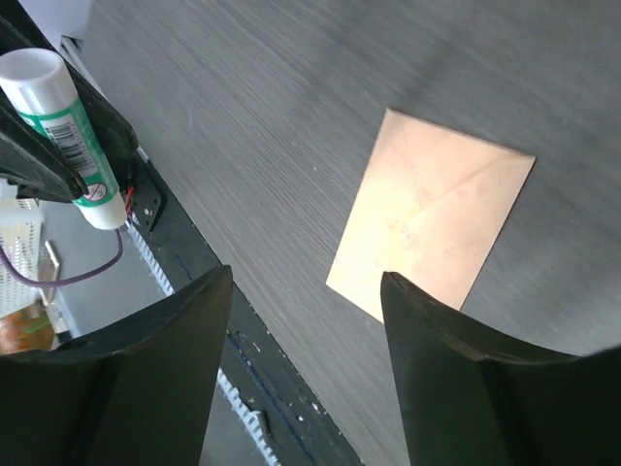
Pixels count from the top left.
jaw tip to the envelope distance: 0.163 m
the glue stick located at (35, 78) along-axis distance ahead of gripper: 0.026 m
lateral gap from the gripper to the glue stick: 0.081 m to the left
